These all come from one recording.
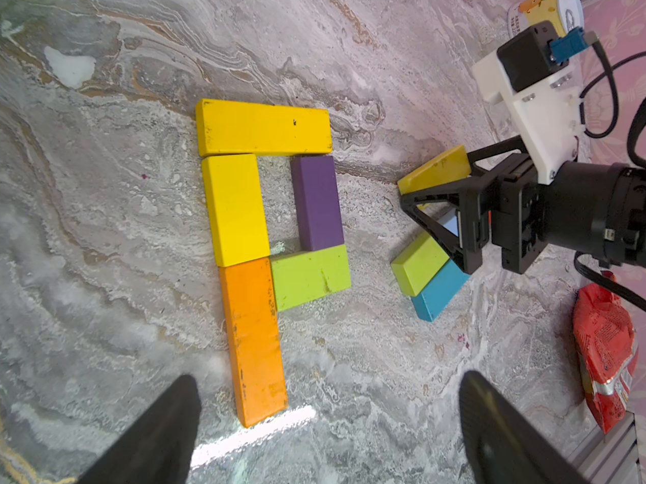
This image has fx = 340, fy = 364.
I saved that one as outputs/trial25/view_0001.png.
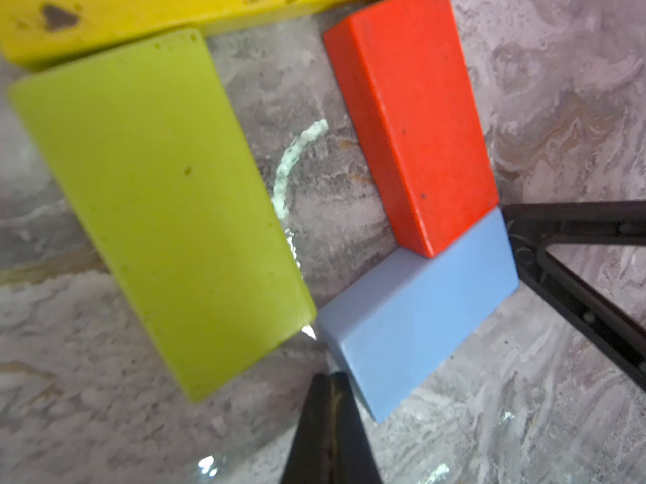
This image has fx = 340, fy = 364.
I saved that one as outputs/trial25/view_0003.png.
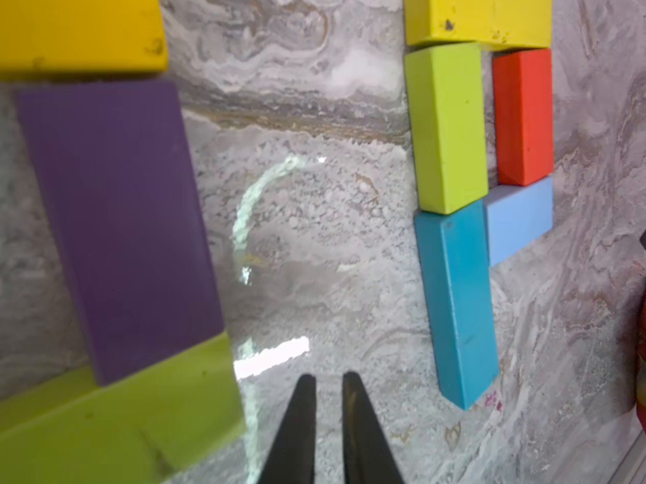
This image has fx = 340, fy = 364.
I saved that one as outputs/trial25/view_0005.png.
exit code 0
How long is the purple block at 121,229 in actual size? 6.0 centimetres.
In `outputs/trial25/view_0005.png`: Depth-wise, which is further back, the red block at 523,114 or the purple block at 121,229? The red block.
